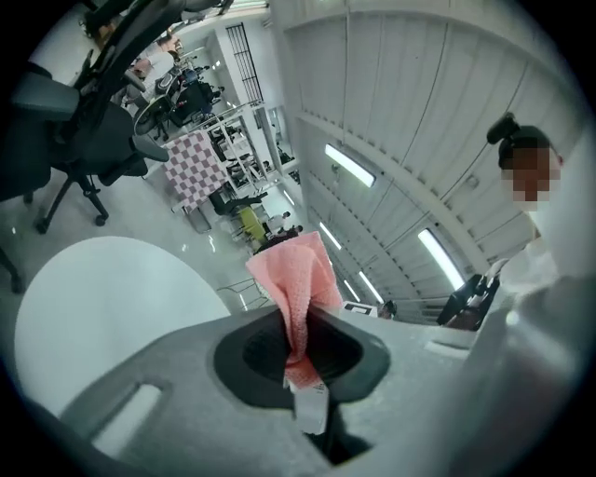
[request] Report the depth value at the pink cloth. A rough figure will do. Use a full sentence. Don't guess: give 'unknown' if it isn't shown.
[reply] The estimated depth of the pink cloth from the camera is 4 inches.
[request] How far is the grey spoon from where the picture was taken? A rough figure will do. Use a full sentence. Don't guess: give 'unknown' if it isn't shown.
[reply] unknown
[request] In the actual world, point (330,113) is how far from point (171,239)? A rough figure will do. Use a full sentence.
[reply] distance from point (330,113) to point (171,239) is roughly 123 inches
